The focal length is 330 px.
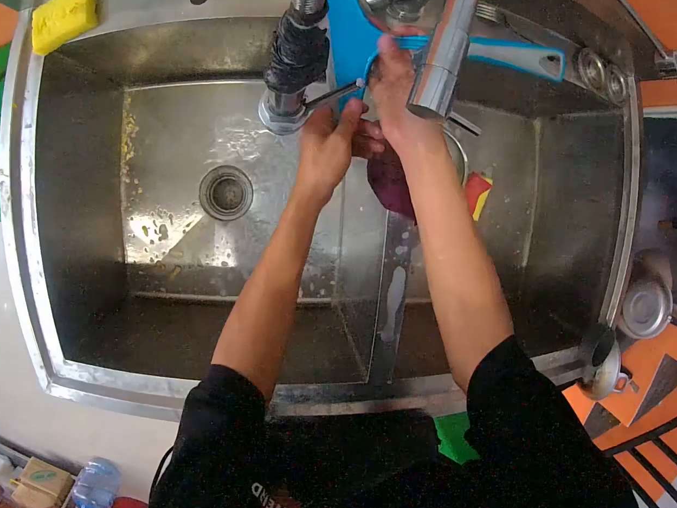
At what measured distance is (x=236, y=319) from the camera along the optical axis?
0.31 meters

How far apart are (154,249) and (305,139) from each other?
510 millimetres

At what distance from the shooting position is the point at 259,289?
317 mm

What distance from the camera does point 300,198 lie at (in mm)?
336

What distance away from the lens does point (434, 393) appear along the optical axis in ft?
1.73

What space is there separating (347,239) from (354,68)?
0.43 m

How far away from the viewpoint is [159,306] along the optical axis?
0.70 m

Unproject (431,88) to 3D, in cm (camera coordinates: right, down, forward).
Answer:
(5.9, -9.9, 18.0)

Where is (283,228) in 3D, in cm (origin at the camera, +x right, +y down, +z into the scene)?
(-5.5, -2.6, 33.0)

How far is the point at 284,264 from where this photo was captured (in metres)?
0.33

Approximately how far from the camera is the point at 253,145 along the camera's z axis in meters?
0.65

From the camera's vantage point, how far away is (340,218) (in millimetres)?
711

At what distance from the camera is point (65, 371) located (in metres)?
0.40

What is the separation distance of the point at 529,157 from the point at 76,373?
111.7 centimetres

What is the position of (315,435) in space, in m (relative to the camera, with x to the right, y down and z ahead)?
(-0.030, 0.287, 0.469)
